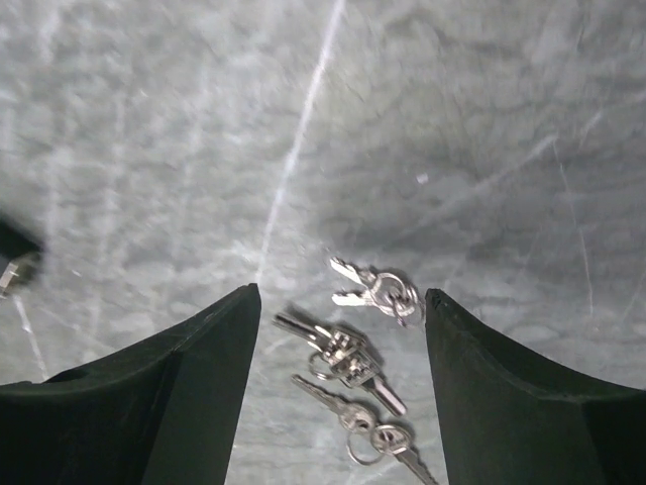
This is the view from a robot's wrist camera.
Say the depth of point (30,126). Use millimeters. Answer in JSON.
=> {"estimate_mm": 200}
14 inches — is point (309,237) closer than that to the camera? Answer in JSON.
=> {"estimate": true}
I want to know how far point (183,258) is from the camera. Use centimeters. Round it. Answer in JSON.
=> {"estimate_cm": 20}
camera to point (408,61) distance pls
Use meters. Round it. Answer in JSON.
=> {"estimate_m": 0.15}
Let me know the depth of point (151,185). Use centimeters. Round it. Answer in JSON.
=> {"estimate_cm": 19}
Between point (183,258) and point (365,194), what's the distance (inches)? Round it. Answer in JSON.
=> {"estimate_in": 4}
